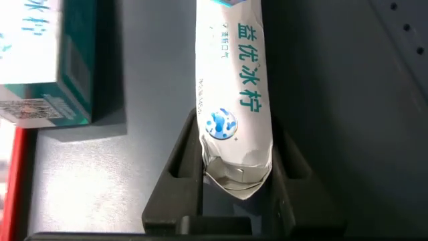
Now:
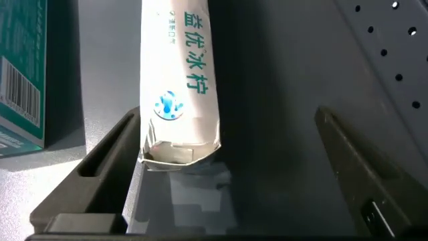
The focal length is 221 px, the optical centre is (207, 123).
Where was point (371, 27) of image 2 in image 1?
[407, 25]
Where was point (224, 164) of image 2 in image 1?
hidden
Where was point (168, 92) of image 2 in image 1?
moved
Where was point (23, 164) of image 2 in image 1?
[72, 136]
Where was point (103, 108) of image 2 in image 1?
[143, 90]
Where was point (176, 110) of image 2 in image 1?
moved
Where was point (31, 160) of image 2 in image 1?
[79, 133]
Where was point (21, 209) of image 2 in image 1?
[71, 176]
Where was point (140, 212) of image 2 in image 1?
hidden
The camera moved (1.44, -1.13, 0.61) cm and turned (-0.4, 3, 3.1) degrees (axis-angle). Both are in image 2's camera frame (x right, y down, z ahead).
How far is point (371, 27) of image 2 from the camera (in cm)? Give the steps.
In image 1: (407, 25)
Lens distortion: too large to triangulate
Estimated depth ≈ 18.0 cm
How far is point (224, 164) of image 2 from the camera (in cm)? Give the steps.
In image 1: hidden, so can't triangulate
Estimated depth ≈ 14.5 cm
